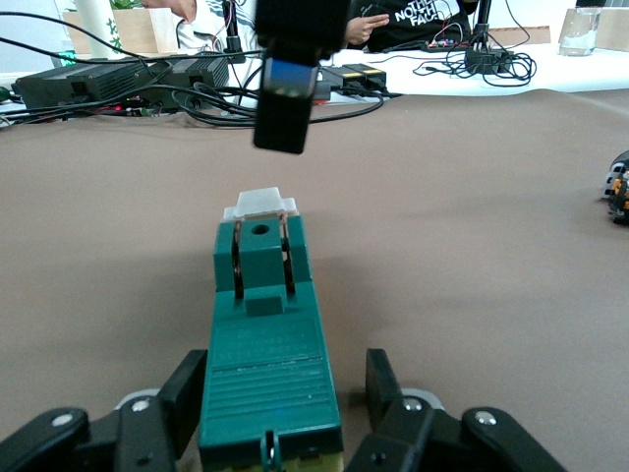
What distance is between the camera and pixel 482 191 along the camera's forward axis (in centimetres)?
30.7

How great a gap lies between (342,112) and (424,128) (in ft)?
0.410

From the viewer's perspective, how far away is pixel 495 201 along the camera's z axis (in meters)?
0.292

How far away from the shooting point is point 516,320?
185mm

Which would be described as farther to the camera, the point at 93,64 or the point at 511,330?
the point at 93,64

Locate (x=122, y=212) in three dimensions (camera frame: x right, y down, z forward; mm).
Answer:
(-155, -22, 300)

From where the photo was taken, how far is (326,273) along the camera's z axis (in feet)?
0.734

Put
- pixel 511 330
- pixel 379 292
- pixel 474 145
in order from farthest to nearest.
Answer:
1. pixel 474 145
2. pixel 379 292
3. pixel 511 330

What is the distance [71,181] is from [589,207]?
0.443m

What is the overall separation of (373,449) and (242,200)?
0.146 meters

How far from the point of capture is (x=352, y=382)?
160mm

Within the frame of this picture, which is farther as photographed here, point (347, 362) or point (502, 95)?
point (502, 95)

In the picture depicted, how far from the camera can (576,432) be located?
0.450 ft

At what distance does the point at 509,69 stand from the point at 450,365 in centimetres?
80.9

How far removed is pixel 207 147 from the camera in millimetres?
426

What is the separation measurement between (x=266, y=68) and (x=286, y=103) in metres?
0.015

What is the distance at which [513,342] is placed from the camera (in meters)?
0.173

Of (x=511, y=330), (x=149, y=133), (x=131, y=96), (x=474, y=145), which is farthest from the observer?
(x=131, y=96)

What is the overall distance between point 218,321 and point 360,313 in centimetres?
7.5

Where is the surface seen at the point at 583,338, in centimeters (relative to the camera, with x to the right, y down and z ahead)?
(12.2, 4.5, 17.3)

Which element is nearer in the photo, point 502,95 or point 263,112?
point 263,112

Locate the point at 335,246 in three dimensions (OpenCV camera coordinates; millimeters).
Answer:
(12, 3, 248)

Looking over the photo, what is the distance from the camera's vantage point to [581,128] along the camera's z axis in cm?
43.2
